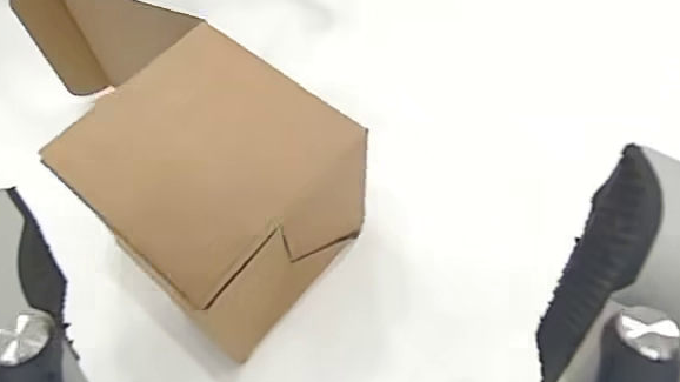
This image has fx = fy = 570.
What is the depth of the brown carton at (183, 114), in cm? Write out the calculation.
Physical size ≈ 7.7 cm
Edges: (97, 212), (243, 48)
Size in the image = sqrt((243 - 97)^2 + (212 - 48)^2) = 220 px
Depth = focal length * physical size / size in the image = 570 * 7.7 / 220 = 19.9 cm
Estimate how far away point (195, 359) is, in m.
0.233
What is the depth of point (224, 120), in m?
0.198
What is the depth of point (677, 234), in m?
0.082
